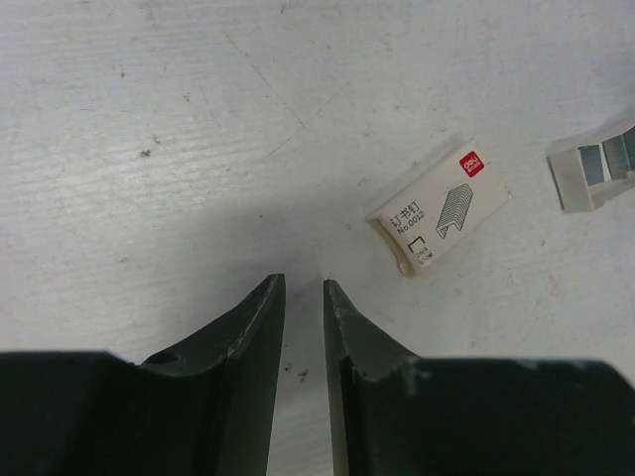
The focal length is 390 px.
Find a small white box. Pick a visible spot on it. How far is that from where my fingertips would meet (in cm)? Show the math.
Where the fingertips would meet: pixel (302, 287), depth ≈ 14.9 cm
Small white box: pixel (424, 220), depth ≈ 15.3 cm
Forward = object depth − fingertip depth = 15.3 − 14.9 = 0.4 cm
Right of the fingertips ≈ 4.8 cm
Down from the fingertips ≈ -2.6 cm
Total distance = √(forward² + right² + down²) = √(0.4² + 4.8² + (-2.6)²) = 5.5 cm
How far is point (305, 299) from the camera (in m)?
0.162
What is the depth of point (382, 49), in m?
0.161
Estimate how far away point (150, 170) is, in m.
0.144
